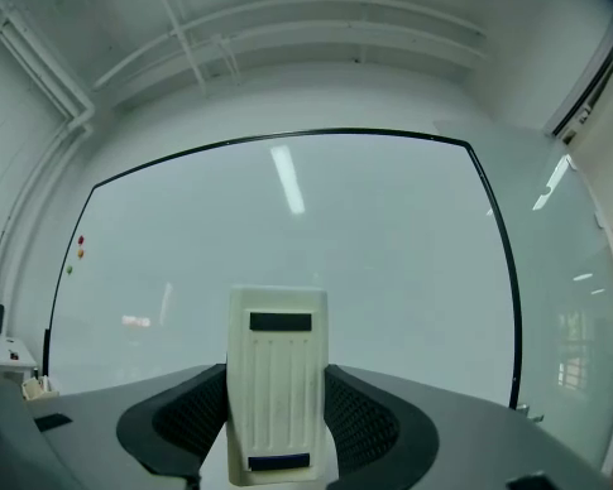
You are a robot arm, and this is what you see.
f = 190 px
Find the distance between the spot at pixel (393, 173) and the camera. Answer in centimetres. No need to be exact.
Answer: 33cm.
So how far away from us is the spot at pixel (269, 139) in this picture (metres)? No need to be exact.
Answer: 0.40m.
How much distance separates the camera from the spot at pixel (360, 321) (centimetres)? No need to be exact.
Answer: 24cm.
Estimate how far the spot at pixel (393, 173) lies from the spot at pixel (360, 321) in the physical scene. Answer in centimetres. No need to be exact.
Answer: 26cm.
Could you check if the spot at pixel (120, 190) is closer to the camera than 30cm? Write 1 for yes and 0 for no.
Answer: 0
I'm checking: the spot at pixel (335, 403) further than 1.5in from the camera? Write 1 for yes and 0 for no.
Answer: 1
